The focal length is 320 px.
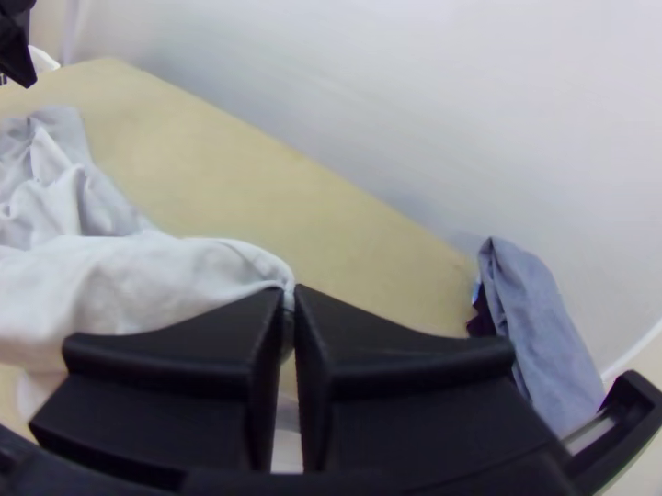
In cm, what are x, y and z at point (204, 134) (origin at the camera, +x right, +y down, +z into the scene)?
(-19.0, -17.0, 42.8)

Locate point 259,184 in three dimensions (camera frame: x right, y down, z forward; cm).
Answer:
(-9.1, -8.1, 39.1)

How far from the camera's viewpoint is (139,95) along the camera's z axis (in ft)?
1.477

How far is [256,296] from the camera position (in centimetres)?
8.8

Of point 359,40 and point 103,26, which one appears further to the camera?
point 103,26

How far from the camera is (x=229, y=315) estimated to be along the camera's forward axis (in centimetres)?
6.8

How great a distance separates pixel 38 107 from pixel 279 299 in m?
0.586

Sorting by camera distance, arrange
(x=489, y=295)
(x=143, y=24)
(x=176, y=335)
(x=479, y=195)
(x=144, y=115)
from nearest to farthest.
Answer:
(x=176, y=335), (x=489, y=295), (x=144, y=115), (x=479, y=195), (x=143, y=24)

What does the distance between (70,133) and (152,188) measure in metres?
0.178

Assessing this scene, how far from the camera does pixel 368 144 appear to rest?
515 millimetres

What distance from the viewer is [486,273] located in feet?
1.089

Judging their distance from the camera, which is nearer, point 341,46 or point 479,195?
point 341,46

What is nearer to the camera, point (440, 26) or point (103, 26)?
point (440, 26)

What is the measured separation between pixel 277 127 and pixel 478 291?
451 mm

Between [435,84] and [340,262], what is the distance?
1.020 ft

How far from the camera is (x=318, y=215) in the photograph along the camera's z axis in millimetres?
391

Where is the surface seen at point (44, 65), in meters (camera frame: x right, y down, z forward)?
(-0.758, -0.471, 0.467)

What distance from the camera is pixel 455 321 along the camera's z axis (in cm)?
34.8

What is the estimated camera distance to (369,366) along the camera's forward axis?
0.041 m

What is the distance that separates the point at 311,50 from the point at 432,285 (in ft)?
1.370

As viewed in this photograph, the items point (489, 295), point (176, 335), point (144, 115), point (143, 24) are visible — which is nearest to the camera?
point (176, 335)

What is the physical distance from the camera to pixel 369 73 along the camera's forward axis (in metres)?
0.449

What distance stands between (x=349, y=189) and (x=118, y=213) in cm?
31.4
